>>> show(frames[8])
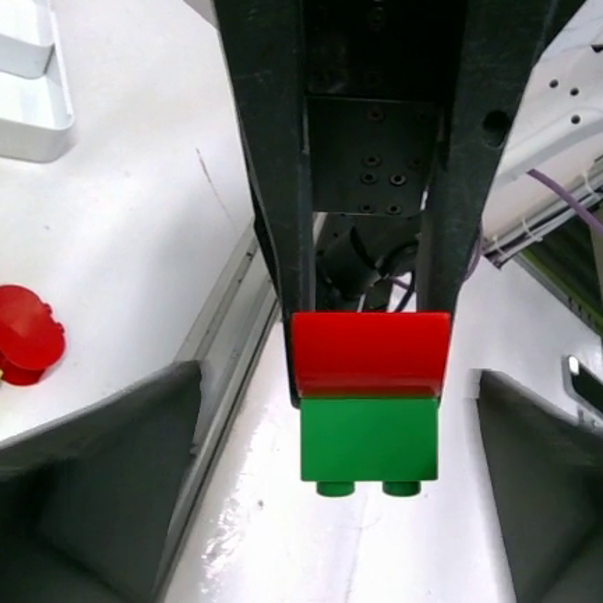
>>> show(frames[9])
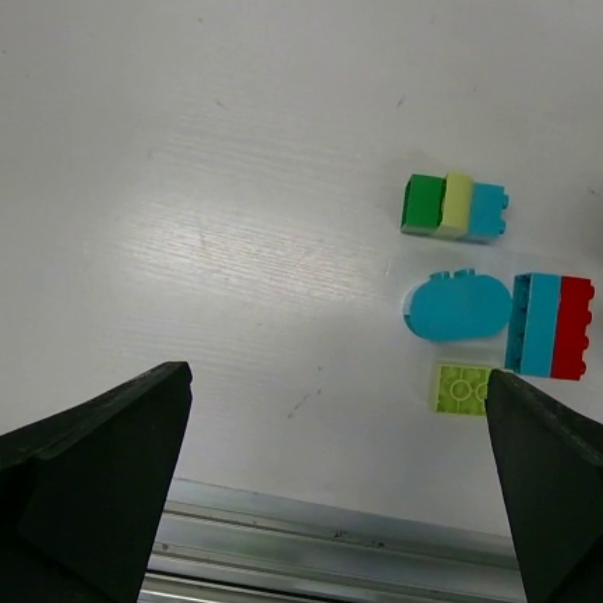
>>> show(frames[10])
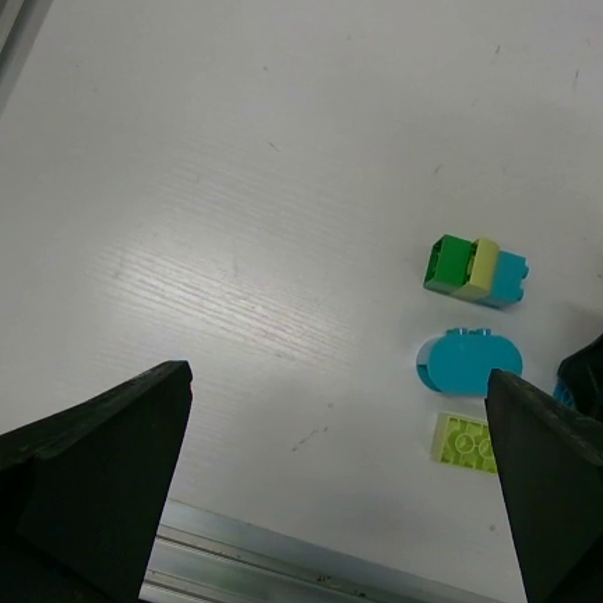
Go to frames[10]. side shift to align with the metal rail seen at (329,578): 1.2 centimeters left
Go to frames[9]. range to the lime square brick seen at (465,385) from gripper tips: 20.9 centimeters
